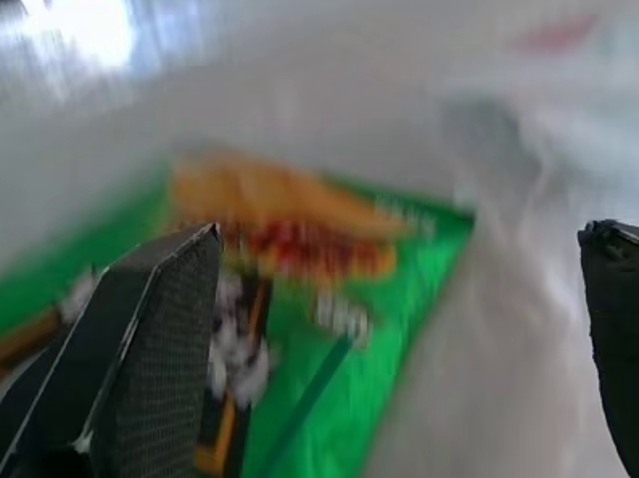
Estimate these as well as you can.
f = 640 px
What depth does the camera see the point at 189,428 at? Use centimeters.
The depth is 8.5cm.
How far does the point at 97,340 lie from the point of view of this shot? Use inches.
Maybe 2.7in.
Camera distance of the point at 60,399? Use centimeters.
It's about 6.3cm away.
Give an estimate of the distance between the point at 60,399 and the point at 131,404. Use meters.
Best guess: 0.007m.
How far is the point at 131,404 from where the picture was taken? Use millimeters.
I'd say 67mm.
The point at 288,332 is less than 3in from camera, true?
nope
